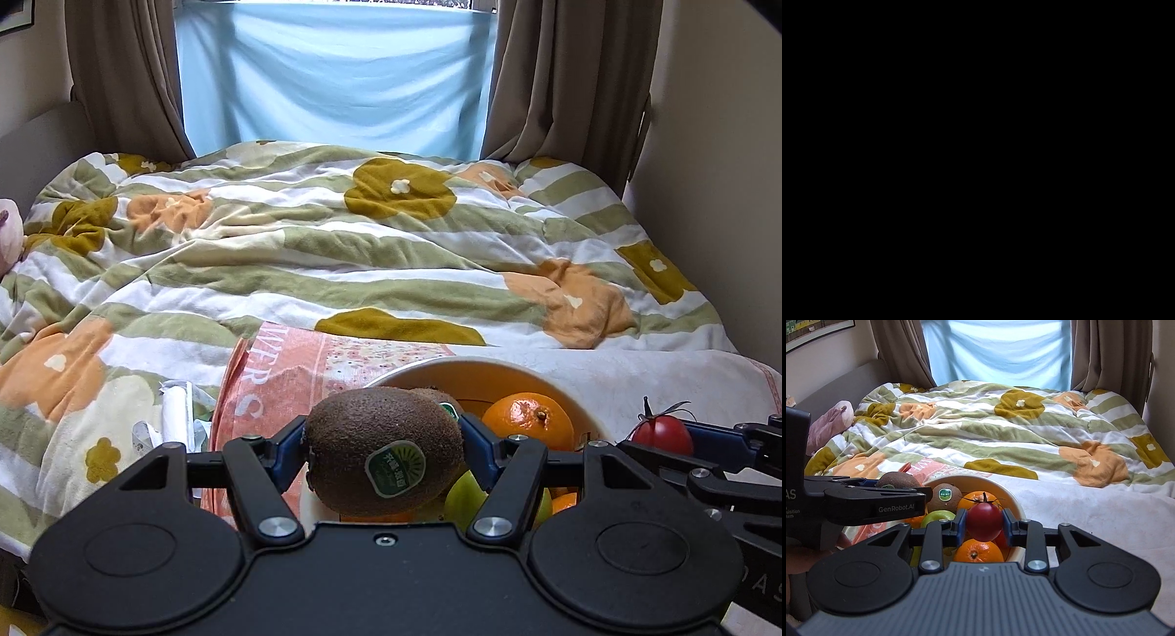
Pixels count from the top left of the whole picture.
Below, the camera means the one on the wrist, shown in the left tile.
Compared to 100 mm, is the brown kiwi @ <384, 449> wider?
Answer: No.
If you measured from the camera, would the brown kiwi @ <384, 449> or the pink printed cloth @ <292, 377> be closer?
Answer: The brown kiwi.
